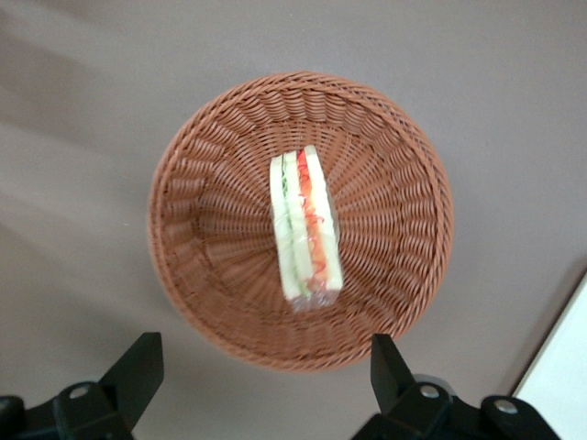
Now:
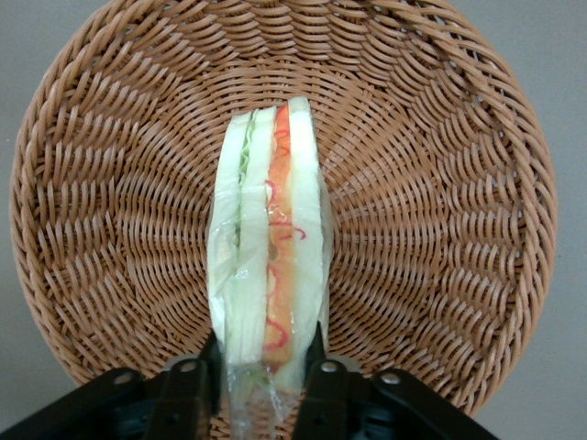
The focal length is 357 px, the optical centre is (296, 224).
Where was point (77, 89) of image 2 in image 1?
[187, 149]
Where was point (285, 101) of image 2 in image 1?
[301, 146]
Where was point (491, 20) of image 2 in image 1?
[416, 93]
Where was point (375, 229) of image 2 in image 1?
[358, 217]
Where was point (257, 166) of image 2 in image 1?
[293, 187]
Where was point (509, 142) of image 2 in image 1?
[424, 166]
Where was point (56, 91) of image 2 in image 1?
[178, 151]
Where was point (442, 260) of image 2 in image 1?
[399, 233]
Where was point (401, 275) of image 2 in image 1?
[375, 243]
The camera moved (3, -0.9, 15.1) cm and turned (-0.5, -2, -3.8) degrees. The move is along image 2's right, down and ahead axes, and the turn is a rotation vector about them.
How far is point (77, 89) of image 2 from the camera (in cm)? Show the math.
In image 1: (187, 149)
Lens distortion: small
Corrected for the turn = (187, 149) rotated by (0.5, 2, 3.8) degrees = (206, 140)
Shift in x = 206 − 77 = 129 px
Pixels from centre = 206 − 296 = -90 px
Depth = (focal length × move right − pixels from centre × move ahead) ÷ shift = (357 × 3 − (-90) × 15.1) ÷ 129 = (1071 − (-1359)) ÷ 129 = 2430 ÷ 129 = 18.8 cm
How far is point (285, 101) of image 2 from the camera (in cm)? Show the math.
In image 1: (301, 146)
Lens distortion: small
Corrected for the turn = (301, 146) rotated by (0.5, 2, 3.8) degrees = (319, 144)
Shift in y = 144 − 101 = 43 px
Pixels from centre = 144 − 224 = -80 px
Depth = (focal length × move down − pixels from centre × move ahead) ÷ shift = (357 × (-0.9) − (-80) × 15.1) ÷ 43 = (-321.3 − (-1208)) ÷ 43 = 886.7 ÷ 43 = 20.6 cm
